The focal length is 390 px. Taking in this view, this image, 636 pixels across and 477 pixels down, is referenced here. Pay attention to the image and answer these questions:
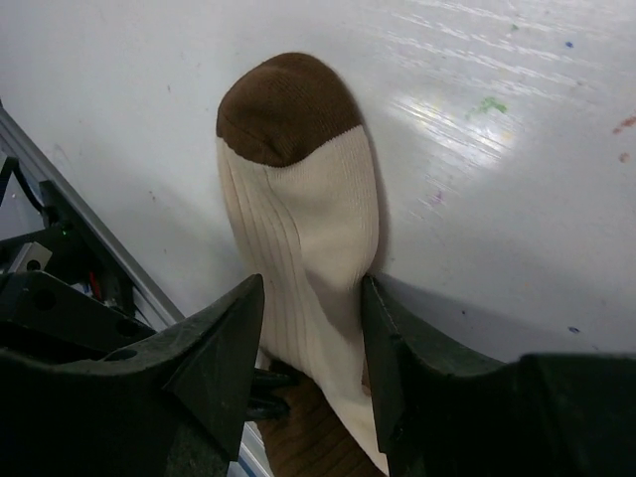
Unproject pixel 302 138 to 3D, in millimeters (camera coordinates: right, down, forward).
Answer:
(-8, -33, 134)

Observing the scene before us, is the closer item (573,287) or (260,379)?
(573,287)

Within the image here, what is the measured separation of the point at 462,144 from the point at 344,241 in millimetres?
53

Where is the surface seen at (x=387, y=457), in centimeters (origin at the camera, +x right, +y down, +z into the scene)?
(1.4, 5.0, 8.8)

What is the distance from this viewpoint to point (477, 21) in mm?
96

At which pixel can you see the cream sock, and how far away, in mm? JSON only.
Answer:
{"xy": [313, 219], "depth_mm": 148}

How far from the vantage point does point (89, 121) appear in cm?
29.9

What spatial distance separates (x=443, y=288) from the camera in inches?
5.04

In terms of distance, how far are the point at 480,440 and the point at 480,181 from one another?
0.262ft

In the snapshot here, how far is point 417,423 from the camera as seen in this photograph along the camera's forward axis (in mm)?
60

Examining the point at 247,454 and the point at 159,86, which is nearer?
the point at 159,86

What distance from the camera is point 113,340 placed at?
0.158 metres

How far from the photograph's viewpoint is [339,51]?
126 mm

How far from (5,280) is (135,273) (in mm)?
197

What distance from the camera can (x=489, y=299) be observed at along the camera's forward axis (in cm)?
11.8

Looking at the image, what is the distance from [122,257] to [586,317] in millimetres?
350

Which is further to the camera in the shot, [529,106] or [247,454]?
[247,454]

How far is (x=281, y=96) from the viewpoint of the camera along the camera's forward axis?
0.437 ft
